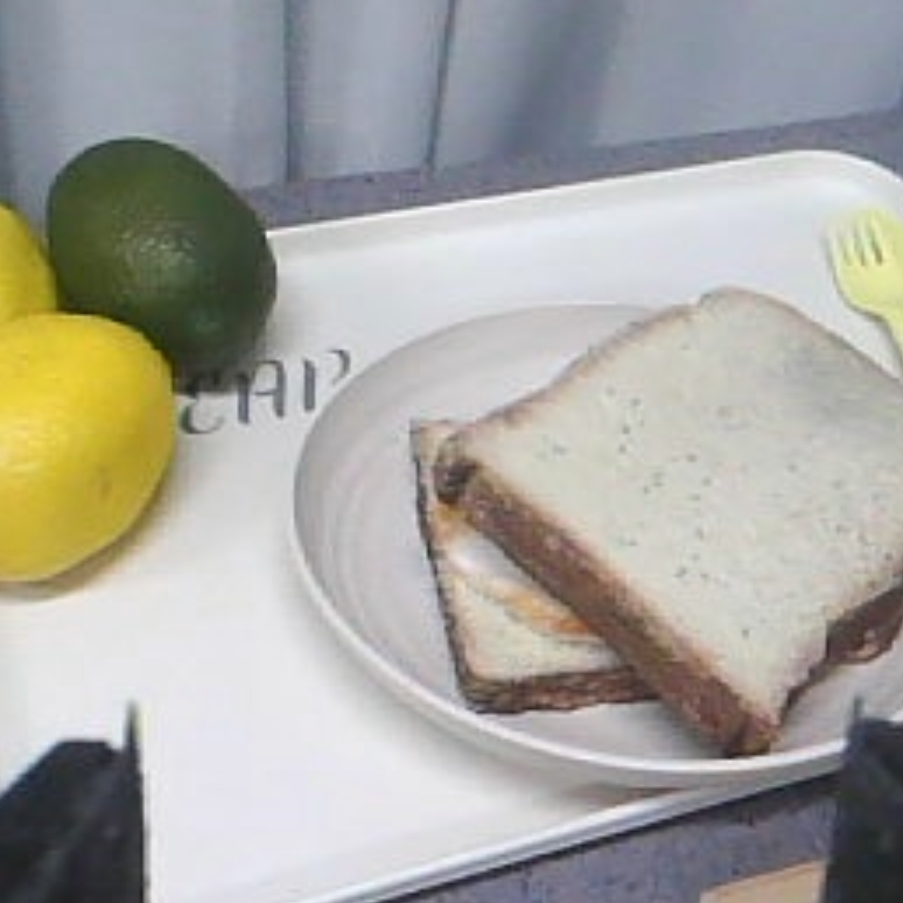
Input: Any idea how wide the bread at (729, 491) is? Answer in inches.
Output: 4.4 in
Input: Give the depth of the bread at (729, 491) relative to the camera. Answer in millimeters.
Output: 452 mm
